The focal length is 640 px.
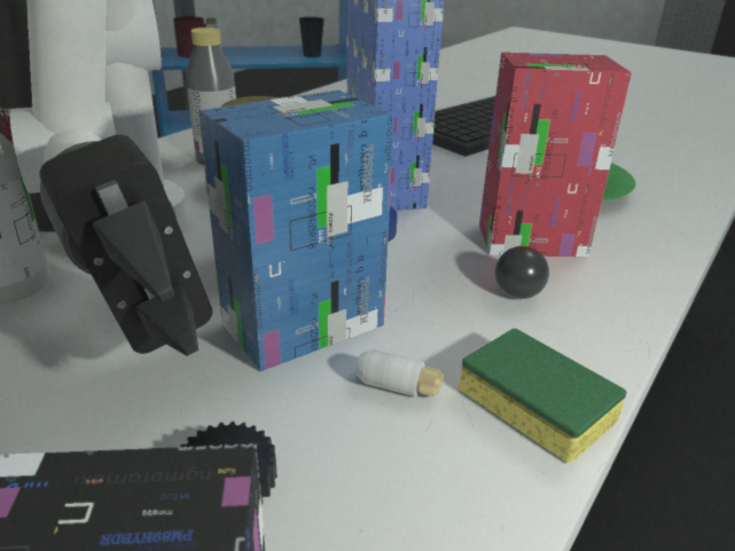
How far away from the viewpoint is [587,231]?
0.568m

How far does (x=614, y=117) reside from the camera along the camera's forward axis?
0.514 metres

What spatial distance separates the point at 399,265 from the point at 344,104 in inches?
7.24

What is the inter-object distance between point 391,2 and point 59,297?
0.367 meters

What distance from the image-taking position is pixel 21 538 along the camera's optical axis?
0.760ft

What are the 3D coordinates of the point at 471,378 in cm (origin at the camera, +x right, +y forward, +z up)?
(6.6, 40.6, -6.5)

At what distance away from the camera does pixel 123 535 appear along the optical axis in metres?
0.234

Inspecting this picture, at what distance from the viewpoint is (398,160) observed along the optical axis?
2.059 feet

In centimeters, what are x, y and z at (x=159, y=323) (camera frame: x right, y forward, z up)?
(-11.5, 35.8, -2.7)

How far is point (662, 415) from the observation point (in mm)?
1278

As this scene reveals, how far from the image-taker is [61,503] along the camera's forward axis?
245 millimetres

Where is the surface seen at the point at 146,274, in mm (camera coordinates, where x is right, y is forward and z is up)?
(-109, 318, 1)

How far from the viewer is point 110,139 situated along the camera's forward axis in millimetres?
355

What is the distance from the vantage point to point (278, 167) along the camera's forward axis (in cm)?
36.8

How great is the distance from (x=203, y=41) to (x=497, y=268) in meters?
0.408

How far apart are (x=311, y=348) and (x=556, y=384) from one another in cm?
16.6

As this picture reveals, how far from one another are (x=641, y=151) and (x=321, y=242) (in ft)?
1.919
